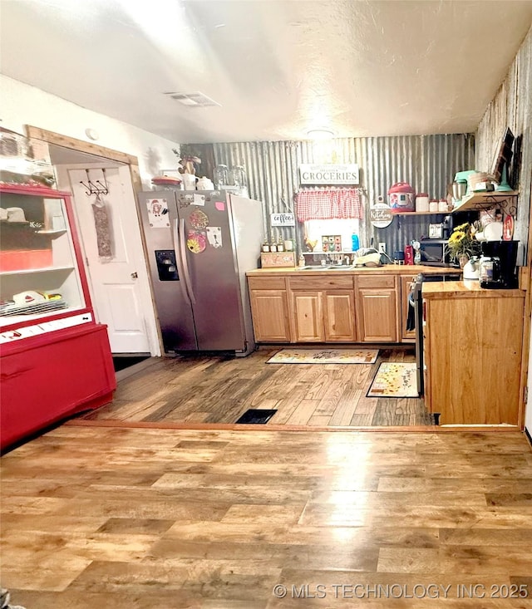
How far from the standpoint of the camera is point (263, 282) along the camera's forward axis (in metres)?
4.39

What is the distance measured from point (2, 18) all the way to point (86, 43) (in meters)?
0.40

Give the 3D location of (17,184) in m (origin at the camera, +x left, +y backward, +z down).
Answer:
(1.69, -2.57, -0.81)

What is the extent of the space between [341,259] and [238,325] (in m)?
1.60

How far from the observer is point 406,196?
14.6 feet

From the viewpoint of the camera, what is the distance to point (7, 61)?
2432 millimetres

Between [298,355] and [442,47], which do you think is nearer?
[442,47]

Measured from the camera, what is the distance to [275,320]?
175 inches

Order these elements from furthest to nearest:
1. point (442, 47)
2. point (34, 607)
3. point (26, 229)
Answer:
point (26, 229), point (442, 47), point (34, 607)

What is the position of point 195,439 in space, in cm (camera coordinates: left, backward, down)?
(46, -247, 88)

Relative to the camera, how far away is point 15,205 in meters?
2.69

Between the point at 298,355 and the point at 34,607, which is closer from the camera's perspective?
the point at 34,607

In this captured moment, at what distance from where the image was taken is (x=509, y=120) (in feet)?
8.91

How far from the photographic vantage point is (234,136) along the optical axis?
443 cm

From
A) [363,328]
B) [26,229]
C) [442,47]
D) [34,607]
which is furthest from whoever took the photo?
[363,328]

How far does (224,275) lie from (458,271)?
240 centimetres

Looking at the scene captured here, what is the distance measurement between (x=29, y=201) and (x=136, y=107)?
50.6 inches

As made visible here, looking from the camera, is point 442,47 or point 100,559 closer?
point 100,559

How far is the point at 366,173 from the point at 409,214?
74cm

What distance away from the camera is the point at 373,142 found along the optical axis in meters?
4.55

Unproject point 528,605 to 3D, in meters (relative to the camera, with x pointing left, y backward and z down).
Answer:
(-0.86, -1.25, 0.99)

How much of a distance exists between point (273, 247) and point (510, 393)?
10.3 feet

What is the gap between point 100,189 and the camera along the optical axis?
416 cm
